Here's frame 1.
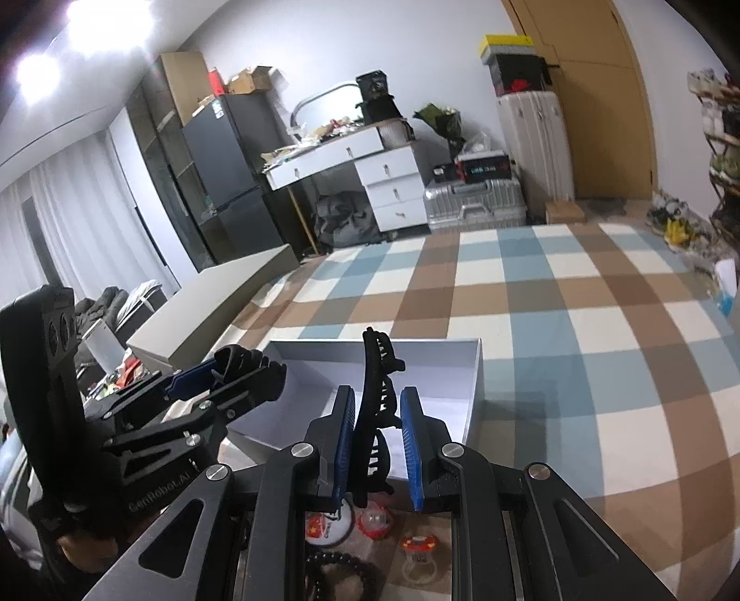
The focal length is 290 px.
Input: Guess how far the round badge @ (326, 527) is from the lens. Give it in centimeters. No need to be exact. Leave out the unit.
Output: 15
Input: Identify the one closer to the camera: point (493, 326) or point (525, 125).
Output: point (493, 326)
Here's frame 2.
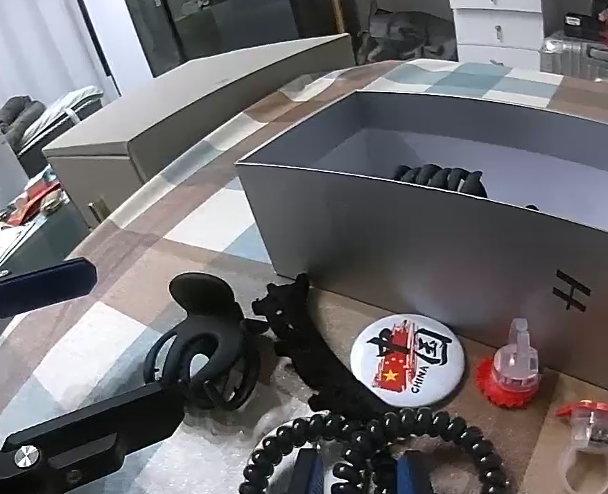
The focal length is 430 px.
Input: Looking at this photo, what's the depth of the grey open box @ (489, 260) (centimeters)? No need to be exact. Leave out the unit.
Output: 13
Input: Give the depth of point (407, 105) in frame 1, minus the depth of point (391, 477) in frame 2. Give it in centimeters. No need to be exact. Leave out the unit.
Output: 133
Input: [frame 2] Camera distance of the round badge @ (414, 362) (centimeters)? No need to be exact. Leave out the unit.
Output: 15
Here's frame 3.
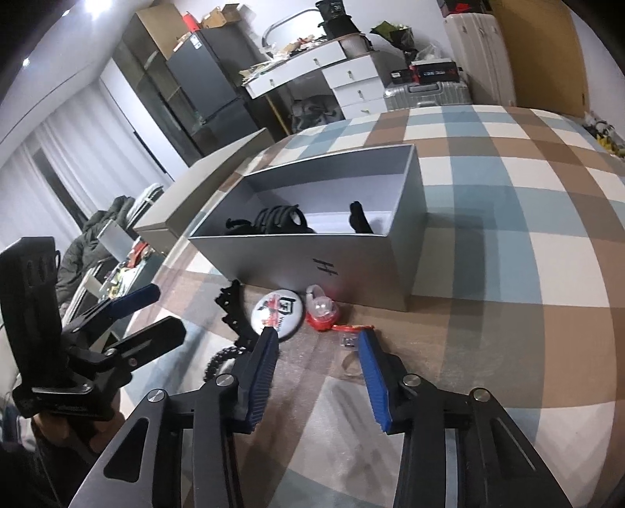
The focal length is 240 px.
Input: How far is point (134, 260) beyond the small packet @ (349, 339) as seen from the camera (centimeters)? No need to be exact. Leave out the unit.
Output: 63
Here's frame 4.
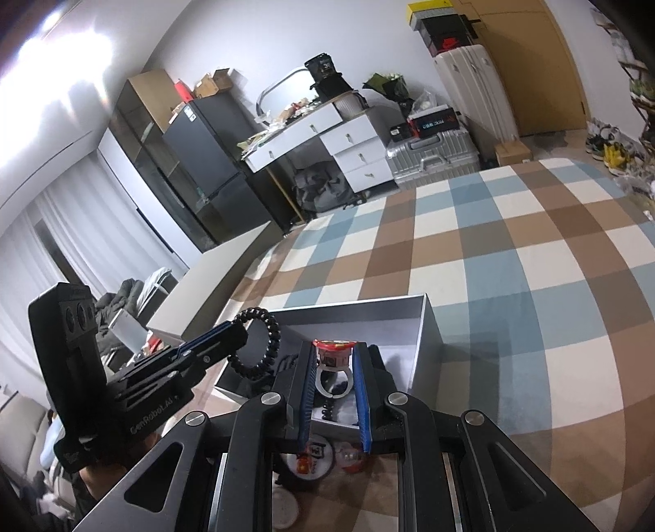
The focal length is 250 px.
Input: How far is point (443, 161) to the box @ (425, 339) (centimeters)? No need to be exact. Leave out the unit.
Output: 122
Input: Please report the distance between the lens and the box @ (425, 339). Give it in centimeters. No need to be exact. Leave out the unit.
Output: 15
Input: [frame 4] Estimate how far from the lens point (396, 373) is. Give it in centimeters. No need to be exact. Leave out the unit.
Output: 20
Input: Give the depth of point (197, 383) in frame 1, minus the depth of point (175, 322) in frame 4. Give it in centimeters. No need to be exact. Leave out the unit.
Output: -32
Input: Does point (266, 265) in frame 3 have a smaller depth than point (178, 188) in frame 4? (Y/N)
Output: Y
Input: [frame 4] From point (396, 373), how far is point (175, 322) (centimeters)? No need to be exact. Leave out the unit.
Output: 49
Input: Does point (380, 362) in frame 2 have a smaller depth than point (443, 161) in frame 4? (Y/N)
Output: Y
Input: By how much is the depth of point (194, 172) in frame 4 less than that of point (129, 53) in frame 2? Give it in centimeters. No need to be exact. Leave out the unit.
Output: 83
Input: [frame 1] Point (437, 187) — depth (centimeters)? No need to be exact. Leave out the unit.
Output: 122
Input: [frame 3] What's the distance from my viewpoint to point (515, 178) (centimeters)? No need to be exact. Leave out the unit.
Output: 16
